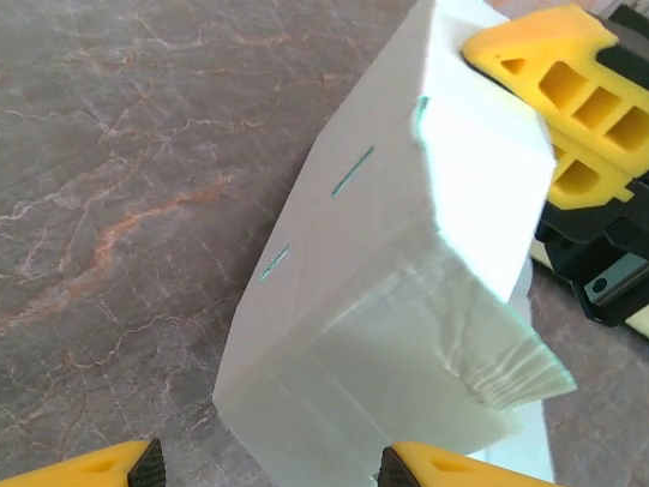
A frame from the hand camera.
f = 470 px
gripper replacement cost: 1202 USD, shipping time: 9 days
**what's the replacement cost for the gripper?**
1202 USD

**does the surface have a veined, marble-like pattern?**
yes, it does

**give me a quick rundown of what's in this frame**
A white, box-like object with a loose flap sits on a grey-brown marbled surface with reddish veins. Yellow gripper fingertips show at the bottom edge, and another yellow and black gripper-like part is at the upper right.

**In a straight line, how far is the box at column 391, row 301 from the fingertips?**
41 mm.

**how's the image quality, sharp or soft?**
It's a bit soft and grainy, with the brightest white areas washed out.

